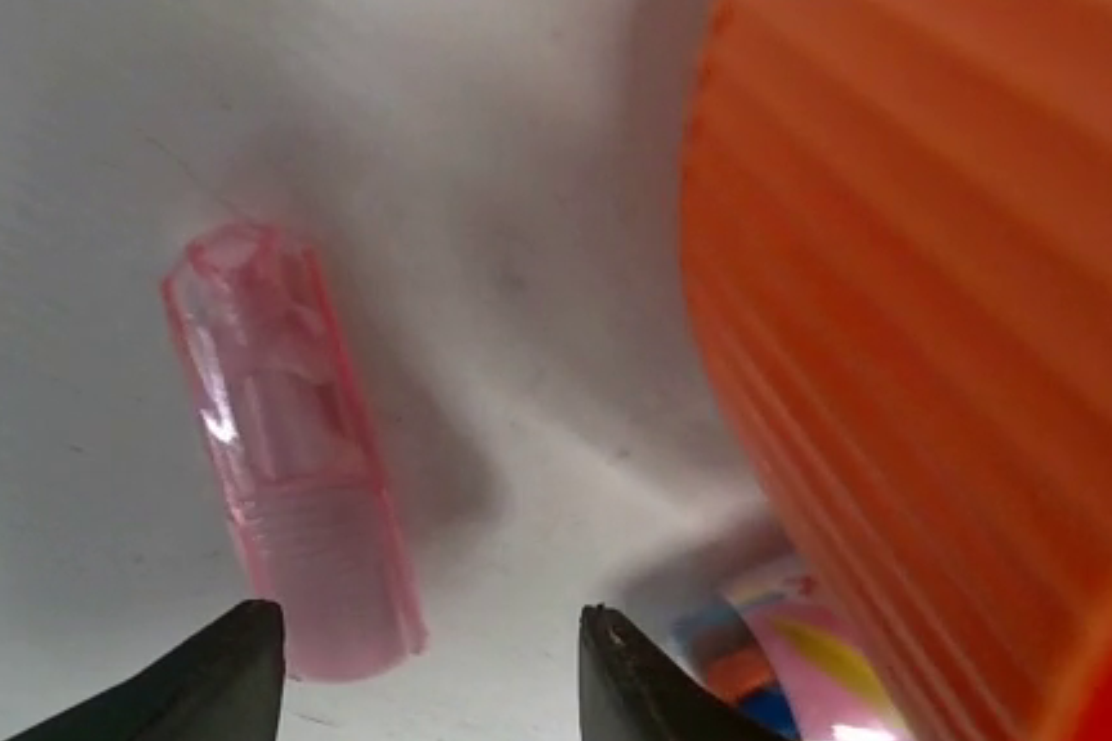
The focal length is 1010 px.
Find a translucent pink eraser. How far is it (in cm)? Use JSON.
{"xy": [250, 310], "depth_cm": 13.0}
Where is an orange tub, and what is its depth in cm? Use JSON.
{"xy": [992, 173], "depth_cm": 6.5}
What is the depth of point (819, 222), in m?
0.084
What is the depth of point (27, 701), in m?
0.184
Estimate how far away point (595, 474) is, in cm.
17.6
